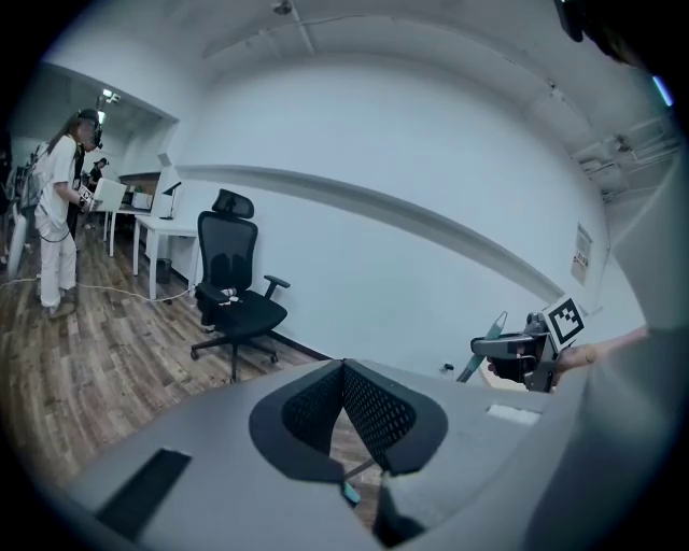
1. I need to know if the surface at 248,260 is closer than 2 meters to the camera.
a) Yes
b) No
a)
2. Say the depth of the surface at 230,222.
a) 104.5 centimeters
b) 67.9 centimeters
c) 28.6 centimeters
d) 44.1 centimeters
a)
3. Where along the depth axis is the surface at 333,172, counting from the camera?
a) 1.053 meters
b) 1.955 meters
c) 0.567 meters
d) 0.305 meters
a)
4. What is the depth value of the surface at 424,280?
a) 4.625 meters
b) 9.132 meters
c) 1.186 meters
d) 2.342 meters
c)
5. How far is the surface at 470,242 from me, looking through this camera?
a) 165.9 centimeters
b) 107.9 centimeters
b)
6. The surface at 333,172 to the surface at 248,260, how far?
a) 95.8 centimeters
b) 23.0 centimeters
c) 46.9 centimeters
a)
